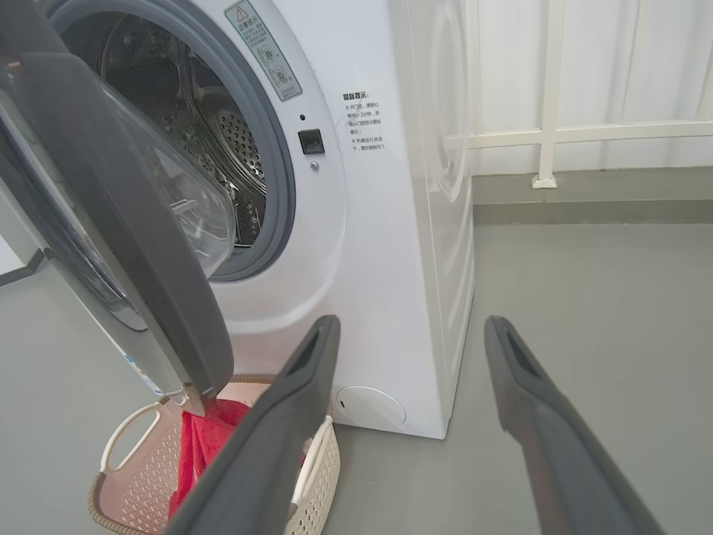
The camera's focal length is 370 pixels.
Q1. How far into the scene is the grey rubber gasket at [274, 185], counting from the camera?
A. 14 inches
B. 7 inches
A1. A. 14 inches

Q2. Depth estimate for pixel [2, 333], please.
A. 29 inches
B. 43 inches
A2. B. 43 inches

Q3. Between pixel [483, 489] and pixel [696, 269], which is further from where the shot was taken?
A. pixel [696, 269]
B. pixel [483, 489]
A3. A. pixel [696, 269]

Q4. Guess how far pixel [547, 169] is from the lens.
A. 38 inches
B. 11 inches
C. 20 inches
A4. A. 38 inches

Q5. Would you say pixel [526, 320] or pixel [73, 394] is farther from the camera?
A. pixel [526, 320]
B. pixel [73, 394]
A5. B. pixel [73, 394]

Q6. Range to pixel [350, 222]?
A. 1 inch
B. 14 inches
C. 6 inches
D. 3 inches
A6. B. 14 inches

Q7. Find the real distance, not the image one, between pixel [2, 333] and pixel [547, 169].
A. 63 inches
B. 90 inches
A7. A. 63 inches

